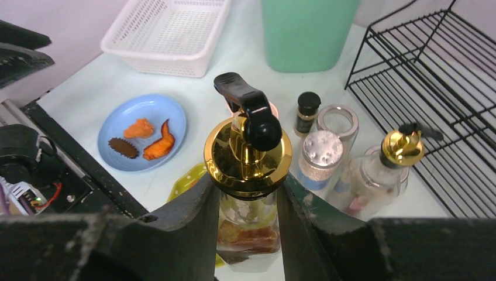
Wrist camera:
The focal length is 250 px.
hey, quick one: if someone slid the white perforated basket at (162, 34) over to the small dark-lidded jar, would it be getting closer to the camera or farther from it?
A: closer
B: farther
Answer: A: closer
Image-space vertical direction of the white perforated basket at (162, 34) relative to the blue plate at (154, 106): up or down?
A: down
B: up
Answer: B: up
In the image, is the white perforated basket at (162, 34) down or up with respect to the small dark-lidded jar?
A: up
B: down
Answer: A: up
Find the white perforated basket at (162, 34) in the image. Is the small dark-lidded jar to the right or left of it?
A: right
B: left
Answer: A: right
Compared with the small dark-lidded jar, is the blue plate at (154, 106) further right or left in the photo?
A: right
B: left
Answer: B: left
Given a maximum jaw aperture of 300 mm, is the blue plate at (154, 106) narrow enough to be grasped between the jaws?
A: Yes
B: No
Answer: A: Yes
